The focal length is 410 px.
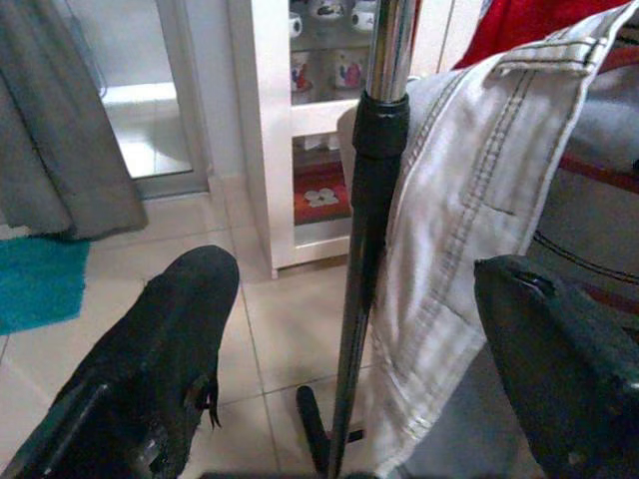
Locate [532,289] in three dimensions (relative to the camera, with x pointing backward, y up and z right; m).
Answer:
(-0.077, -0.010, 0.039)

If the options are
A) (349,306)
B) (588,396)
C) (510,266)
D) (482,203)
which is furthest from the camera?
(349,306)

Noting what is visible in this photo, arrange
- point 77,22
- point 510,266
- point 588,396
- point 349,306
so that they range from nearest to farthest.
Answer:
1. point 588,396
2. point 510,266
3. point 349,306
4. point 77,22

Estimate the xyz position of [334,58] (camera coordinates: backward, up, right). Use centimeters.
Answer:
(-81.3, 36.6, 2.1)

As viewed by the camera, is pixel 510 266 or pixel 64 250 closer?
pixel 510 266

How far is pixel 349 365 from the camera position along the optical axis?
415 mm

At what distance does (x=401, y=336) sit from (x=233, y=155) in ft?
3.097

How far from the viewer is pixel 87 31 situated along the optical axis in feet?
3.068

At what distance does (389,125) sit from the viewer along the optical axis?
0.227 metres

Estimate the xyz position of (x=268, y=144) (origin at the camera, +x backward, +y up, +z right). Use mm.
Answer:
(-778, 184, -109)

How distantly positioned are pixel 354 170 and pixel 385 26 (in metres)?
0.087

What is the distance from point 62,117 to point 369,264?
846 mm

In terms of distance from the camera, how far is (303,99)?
0.795 metres

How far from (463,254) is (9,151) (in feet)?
3.242

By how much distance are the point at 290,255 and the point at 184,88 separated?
500mm

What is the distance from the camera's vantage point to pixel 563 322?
0.226ft

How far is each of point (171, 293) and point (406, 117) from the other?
19.1 centimetres

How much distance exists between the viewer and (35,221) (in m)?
0.950

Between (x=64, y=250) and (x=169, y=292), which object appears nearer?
(x=169, y=292)

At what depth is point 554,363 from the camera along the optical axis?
7.0cm

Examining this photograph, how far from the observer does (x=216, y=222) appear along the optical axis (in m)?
1.174

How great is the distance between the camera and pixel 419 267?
24.5 cm

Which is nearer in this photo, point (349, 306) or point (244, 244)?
point (349, 306)
